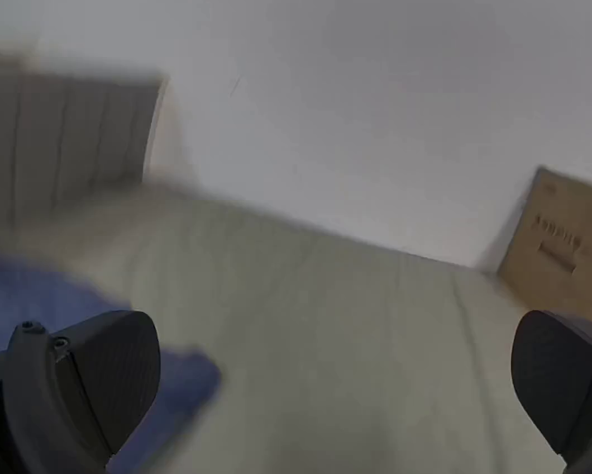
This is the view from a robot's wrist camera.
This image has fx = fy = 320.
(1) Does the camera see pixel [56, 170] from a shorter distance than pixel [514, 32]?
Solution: Yes
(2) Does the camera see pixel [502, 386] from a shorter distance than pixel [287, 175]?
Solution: Yes
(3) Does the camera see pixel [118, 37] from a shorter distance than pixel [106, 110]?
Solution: No
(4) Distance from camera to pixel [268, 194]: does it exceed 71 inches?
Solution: No
